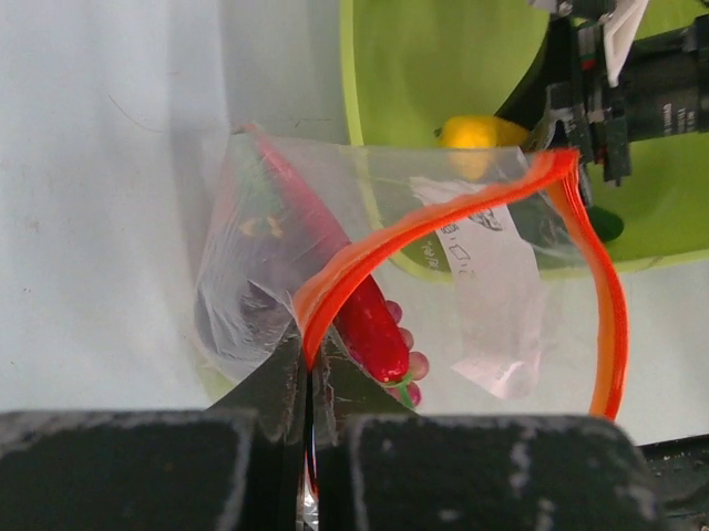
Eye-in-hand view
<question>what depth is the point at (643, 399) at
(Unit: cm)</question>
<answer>47.3</answer>
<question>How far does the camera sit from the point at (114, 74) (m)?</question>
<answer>0.334</answer>
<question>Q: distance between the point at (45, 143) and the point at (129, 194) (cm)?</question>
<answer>6.6</answer>
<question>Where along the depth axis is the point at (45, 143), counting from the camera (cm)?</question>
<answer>32.2</answer>
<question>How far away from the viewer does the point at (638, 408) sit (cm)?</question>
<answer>47.2</answer>
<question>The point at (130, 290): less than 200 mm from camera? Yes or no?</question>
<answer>no</answer>
